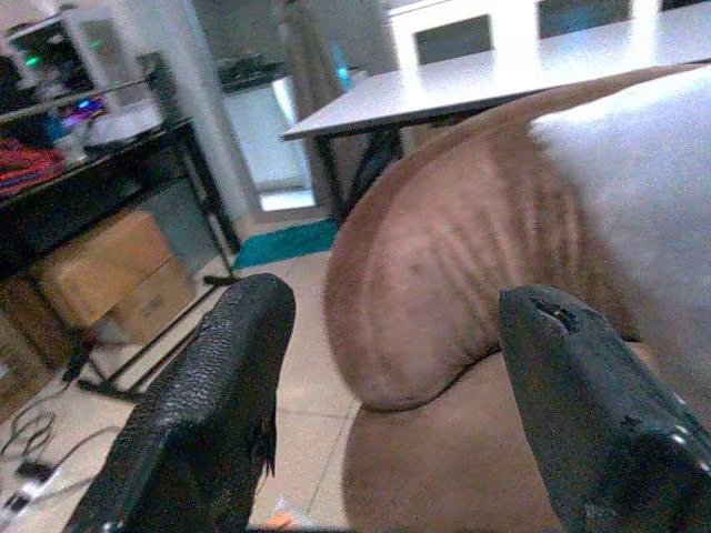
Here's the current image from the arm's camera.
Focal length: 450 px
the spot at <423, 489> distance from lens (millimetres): 553
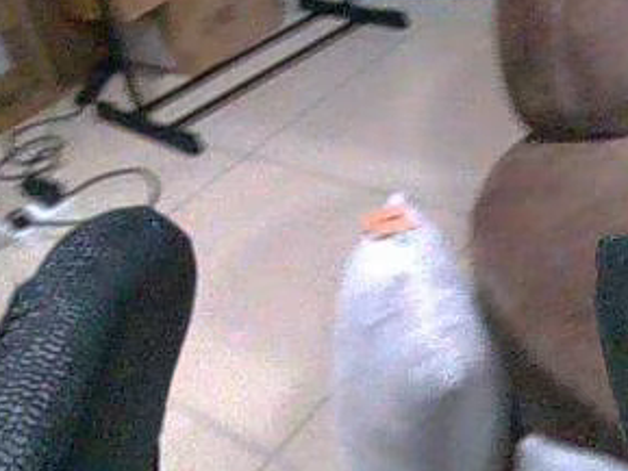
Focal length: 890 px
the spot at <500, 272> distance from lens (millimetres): 780
